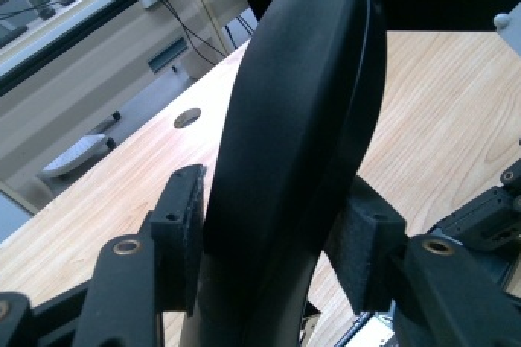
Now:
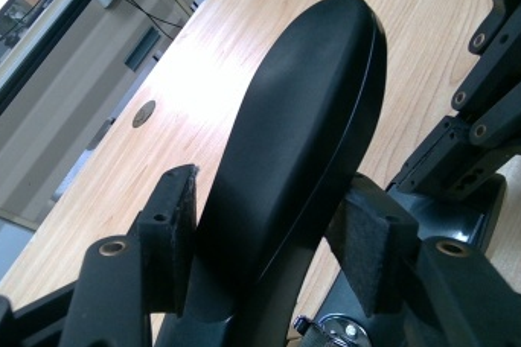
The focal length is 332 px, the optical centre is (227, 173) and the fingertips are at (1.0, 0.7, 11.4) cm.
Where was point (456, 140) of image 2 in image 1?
[502, 205]
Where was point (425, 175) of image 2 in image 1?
[471, 226]
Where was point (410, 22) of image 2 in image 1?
[456, 105]
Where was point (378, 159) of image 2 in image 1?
[420, 205]
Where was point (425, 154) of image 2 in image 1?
[473, 210]
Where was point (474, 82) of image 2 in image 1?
out of view
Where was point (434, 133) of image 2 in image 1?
[484, 196]
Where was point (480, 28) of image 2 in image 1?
out of view
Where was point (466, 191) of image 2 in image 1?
[499, 243]
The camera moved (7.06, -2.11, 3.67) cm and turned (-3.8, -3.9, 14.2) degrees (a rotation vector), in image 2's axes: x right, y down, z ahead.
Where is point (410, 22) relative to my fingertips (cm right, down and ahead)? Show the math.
Match in image 1: (456, 105)
Lens distortion: small
Corrected for the turn = (456, 105) rotated by (3.8, 3.9, -14.2) degrees = (468, 16)
Shift in x = 468 - 410 = 58 px
Pixels from centre = 468 - 227 = 241 px
Depth = (focal length × move right - pixels from centre × move ahead) / shift = (332 × 7.06 - 241 × 3.67) / 58 = (2343.92 - 884.47) / 58 = 1459.45 / 58 = 25.2 cm
Right of the camera ≈ 14.1 cm
Down from the camera ≈ -11.6 cm
From the fingertips = (right, down, depth) - fingertips = (14.1, -11.6, 25.2) - (1.0, 0.7, 11.4) = (13.1, -12.3, 13.8) cm
Between the fingers? no
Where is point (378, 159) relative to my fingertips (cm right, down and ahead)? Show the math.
Match in image 1: (420, 205)
Lens distortion: small
Corrected for the turn = (420, 205) rotated by (3.8, 3.9, -14.2) degrees = (451, 131)
Shift in x = 451 - 378 = 73 px
Pixels from centre = 451 - 227 = 224 px
Depth = (focal length × move right - pixels from centre × move ahead) / shift = (332 × 7.06 - 224 × 3.67) / 73 = (2343.92 - 822.08) / 73 = 1521.84 / 73 = 20.8 cm
Right of the camera = (x - centre x) × depth / focal length = (378 - 227) × 20.8 / 332 = 9.5 cm
Down from the camera = (y - centre y) × depth / focal length = (159 - 173) × 20.8 / 332 = -0.9 cm
From the fingertips = (right, down, depth) - fingertips = (9.5, -0.9, 20.8) - (1.0, 0.7, 11.4) = (8.5, -1.6, 9.4) cm
Between the fingers? no
